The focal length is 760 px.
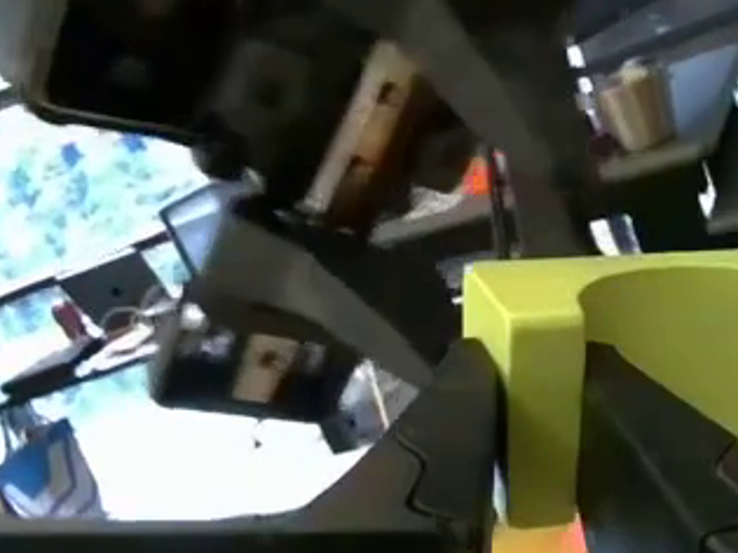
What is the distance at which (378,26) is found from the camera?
0.161m

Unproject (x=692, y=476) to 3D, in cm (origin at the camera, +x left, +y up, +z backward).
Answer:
(-2.9, -1.8, -6.5)

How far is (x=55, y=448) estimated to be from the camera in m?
2.963

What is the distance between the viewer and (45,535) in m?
0.037

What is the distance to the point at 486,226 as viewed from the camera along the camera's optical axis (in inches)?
35.62

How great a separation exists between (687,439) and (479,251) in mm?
867

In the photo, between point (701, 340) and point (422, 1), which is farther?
point (422, 1)

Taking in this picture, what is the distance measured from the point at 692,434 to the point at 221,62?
6.02 inches

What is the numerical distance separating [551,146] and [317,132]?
80mm

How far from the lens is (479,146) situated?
21.3cm

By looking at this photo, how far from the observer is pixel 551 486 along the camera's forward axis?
9.6 centimetres

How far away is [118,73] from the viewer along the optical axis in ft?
0.590

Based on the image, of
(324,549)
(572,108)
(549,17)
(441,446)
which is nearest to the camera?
(324,549)

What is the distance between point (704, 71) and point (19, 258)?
331.2 centimetres

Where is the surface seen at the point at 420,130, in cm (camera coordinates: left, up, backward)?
(-1.4, 3.9, -19.8)

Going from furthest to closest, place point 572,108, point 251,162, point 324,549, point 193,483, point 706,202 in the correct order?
point 193,483 → point 706,202 → point 251,162 → point 572,108 → point 324,549

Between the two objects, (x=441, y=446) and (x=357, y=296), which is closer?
(x=441, y=446)

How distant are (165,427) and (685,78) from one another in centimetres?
293.9

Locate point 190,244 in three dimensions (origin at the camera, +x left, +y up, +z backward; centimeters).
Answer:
(71.9, 13.3, -320.1)

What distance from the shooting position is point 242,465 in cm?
282.5

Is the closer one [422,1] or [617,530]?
[617,530]

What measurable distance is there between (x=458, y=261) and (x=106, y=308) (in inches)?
67.24

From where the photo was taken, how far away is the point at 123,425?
11.484 ft
